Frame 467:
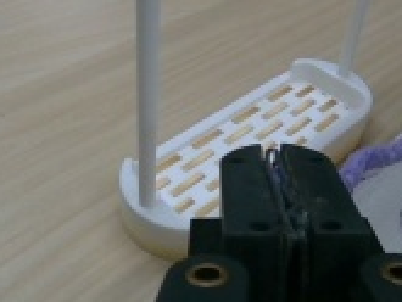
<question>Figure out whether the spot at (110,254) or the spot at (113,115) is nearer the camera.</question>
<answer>The spot at (110,254).</answer>
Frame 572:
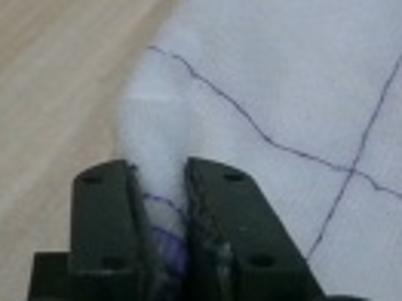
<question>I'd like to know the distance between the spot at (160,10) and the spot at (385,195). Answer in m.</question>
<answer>About 0.062 m.</answer>
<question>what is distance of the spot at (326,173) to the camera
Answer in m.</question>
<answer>About 0.109 m.</answer>
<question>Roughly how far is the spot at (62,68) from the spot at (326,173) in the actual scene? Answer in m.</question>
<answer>About 0.056 m.</answer>
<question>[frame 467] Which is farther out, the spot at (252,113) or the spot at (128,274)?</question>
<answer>The spot at (252,113).</answer>
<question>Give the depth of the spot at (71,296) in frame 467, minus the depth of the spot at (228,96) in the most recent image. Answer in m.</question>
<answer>0.121 m.</answer>
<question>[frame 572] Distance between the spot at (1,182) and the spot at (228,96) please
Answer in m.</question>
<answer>About 0.043 m.</answer>
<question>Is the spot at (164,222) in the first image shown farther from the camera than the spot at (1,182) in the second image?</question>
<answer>Yes.</answer>
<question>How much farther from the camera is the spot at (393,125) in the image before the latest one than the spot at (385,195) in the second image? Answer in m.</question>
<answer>0.222 m.</answer>
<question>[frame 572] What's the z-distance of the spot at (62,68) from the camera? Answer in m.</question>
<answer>About 0.131 m.</answer>
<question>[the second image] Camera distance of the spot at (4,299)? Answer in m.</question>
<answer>About 0.107 m.</answer>
